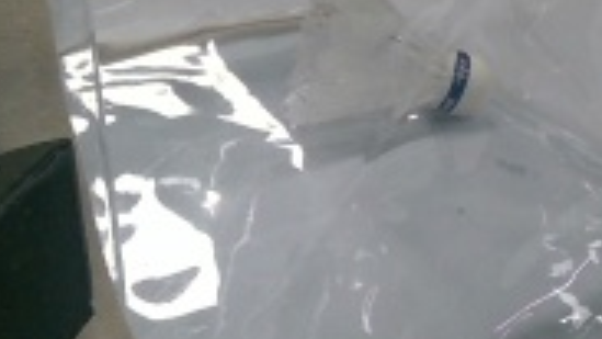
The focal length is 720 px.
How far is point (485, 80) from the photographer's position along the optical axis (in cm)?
32.4

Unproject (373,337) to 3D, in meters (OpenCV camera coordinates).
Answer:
(0.020, 0.046, 0.196)

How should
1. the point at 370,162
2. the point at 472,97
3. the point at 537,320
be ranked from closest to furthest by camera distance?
the point at 537,320
the point at 370,162
the point at 472,97

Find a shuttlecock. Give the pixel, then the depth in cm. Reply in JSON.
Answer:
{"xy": [379, 67], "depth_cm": 32.7}

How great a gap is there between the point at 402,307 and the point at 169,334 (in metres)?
0.065

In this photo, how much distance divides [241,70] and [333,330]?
0.163 metres

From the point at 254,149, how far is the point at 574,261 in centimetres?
12.1

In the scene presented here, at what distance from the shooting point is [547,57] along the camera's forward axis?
35.5 cm

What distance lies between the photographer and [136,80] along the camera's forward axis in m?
0.317

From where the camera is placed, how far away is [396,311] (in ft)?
0.667

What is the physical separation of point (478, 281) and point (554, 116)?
11.9 centimetres

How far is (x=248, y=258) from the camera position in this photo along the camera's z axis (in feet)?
0.726

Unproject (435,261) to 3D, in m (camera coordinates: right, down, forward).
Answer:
(0.042, 0.029, 0.221)

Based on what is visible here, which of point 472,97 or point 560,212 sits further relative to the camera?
point 472,97

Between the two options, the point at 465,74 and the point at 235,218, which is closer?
the point at 235,218

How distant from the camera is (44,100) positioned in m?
0.086

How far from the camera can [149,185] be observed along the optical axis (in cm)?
25.2

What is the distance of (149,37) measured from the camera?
35.3 cm

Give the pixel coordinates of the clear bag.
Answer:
(389,301)
